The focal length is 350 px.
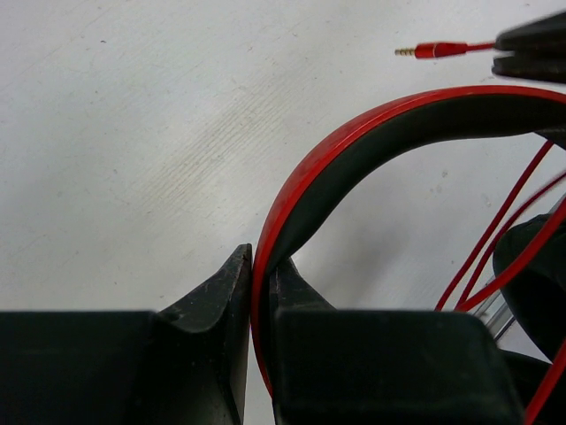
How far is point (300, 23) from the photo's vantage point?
0.286 meters

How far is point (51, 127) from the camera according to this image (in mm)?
245

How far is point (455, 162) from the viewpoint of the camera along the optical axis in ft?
1.049

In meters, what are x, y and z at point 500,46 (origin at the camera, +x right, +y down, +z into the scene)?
(0.080, -0.061, 0.123)

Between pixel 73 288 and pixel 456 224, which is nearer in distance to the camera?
pixel 73 288

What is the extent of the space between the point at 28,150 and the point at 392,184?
28.4 cm

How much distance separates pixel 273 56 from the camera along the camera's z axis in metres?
0.281

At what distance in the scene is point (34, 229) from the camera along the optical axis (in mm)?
242

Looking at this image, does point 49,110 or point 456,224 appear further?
point 456,224

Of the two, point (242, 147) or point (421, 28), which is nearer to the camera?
point (242, 147)

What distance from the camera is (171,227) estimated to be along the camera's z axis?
0.263 m

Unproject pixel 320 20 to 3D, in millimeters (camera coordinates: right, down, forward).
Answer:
(37, -164, 290)

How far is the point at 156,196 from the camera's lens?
0.261 meters

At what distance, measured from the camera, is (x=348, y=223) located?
0.296 m

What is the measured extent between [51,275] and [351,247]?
0.231m

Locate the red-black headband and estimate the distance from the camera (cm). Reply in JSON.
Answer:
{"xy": [371, 134], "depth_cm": 10.4}

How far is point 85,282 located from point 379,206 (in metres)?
0.241

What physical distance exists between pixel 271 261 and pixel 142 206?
178mm
